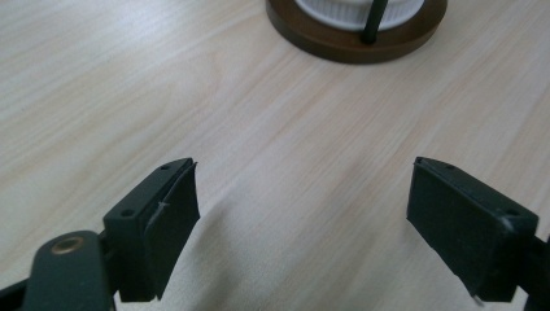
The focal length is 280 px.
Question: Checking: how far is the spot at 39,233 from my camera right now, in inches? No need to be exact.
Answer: Roughly 5 inches.

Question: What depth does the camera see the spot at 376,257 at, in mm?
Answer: Roughly 112 millimeters.

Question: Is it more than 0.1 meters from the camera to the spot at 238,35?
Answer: Yes.

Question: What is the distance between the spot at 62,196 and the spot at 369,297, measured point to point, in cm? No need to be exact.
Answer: Roughly 13 centimeters.

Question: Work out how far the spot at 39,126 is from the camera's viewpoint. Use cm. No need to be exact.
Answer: Roughly 14 centimeters.

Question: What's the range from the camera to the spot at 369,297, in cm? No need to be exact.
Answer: Roughly 11 centimeters.

